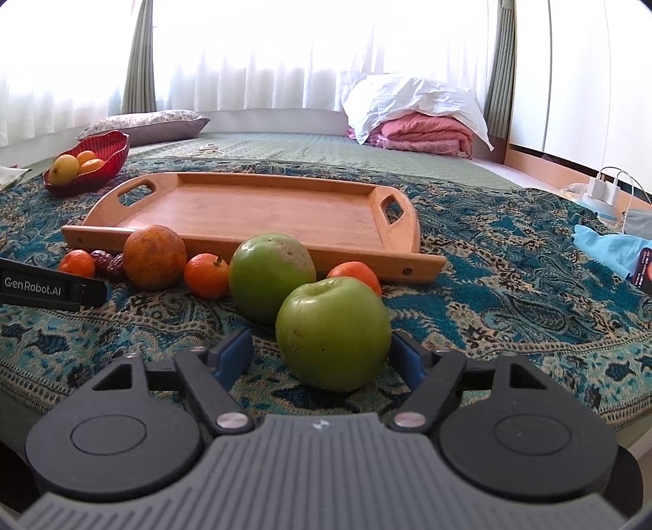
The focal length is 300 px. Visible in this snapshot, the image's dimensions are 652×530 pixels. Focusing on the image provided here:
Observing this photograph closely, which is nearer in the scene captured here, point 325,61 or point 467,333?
point 467,333

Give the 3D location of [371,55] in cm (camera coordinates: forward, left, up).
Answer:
(146.3, -28.8, 118.7)

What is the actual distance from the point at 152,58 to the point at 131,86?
221 millimetres

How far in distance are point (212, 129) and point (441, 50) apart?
149.6 cm

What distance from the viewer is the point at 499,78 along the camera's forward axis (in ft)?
4.48

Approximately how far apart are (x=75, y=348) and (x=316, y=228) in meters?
0.26

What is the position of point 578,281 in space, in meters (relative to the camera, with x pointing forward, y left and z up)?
(0.262, -0.301, -0.026)

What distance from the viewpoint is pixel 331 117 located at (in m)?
1.66

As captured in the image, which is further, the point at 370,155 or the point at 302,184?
the point at 370,155

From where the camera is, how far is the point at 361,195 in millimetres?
462

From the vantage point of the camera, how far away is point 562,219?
51.3 cm

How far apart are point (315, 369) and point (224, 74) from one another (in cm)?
189.5

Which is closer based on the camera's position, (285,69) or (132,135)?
(132,135)

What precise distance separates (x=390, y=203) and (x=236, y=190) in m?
0.23

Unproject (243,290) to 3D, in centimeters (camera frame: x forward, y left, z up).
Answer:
(18.2, 4.8, -1.9)

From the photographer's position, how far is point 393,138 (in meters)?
1.31

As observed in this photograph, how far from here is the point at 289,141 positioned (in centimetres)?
126.3

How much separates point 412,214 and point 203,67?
1.82m

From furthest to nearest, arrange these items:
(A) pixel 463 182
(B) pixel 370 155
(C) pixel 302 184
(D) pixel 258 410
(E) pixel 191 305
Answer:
(B) pixel 370 155 > (A) pixel 463 182 > (C) pixel 302 184 > (E) pixel 191 305 > (D) pixel 258 410

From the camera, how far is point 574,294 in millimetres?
237

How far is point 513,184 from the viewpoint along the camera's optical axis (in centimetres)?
84.6

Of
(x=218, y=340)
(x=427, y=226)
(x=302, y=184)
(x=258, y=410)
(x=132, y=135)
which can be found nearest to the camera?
(x=258, y=410)

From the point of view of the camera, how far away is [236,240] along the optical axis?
237 mm
